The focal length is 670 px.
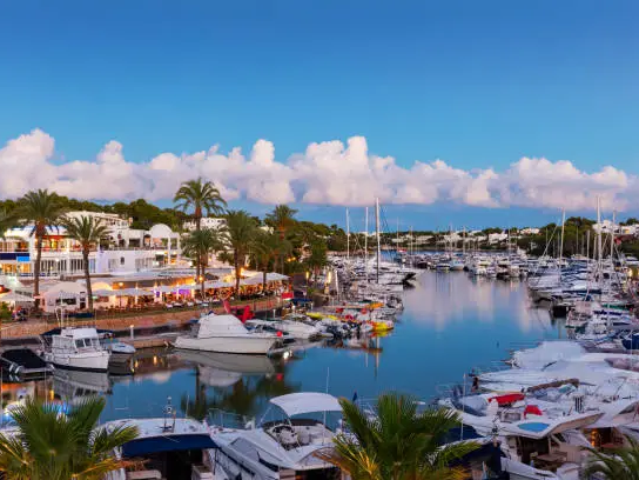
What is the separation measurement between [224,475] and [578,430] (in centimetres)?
1138

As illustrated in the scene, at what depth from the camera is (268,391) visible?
38.9 m

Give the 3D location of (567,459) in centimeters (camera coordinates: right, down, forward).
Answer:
(760, 671, 2043)

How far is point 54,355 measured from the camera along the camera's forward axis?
133 feet

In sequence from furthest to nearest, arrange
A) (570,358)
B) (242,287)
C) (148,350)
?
(242,287), (148,350), (570,358)

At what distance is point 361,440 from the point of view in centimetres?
1018

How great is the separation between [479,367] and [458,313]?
30.9 meters

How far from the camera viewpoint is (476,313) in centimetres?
7519

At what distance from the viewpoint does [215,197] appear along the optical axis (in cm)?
6980

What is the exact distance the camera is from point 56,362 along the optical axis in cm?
4032

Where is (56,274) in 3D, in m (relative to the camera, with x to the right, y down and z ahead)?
(-25.30, 3.34, 63.95)

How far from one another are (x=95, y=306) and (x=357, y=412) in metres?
52.2

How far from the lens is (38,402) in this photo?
968 centimetres

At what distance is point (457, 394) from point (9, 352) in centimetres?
2690

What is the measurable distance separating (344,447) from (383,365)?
3623cm

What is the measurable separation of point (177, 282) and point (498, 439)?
53.5m

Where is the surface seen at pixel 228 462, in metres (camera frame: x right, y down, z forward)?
(-2.57, 6.29, 18.78)

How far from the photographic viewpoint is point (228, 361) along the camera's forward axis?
1788 inches

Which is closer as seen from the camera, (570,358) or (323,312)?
(570,358)

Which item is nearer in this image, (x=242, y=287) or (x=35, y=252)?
(x=35, y=252)

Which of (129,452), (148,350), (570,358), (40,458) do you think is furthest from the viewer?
(148,350)

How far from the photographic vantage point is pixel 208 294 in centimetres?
6911
